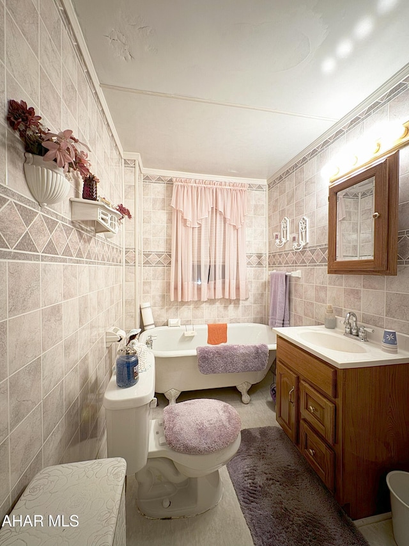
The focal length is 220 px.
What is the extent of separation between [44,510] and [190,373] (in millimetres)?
1587

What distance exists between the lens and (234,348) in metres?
2.10

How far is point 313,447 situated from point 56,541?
4.61 ft

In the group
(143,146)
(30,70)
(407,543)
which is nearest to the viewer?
(30,70)

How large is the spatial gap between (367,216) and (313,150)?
1006mm

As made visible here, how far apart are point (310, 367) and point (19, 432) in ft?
4.67

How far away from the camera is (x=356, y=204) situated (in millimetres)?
1509

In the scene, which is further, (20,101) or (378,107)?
(378,107)

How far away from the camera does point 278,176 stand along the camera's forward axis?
8.69ft

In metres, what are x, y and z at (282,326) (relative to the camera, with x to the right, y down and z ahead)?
(0.87, 0.59, 2.41)

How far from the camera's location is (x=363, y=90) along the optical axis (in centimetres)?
141

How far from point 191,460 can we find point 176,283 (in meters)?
1.81

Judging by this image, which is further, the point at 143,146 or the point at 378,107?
the point at 143,146

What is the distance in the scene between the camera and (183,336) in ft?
8.63

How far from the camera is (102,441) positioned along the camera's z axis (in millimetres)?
1515

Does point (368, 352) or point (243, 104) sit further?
point (243, 104)

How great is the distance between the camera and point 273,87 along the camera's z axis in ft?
4.58

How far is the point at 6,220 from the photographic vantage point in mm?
616

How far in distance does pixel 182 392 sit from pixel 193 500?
1.18 meters

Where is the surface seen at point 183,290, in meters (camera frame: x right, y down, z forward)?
(-0.26, 0.21, 2.67)

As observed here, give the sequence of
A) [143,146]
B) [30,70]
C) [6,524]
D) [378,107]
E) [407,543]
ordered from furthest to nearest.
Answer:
1. [143,146]
2. [378,107]
3. [407,543]
4. [30,70]
5. [6,524]

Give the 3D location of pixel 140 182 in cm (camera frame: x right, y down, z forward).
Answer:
(-76, -108, 258)

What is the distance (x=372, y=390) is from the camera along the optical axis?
1.15 meters
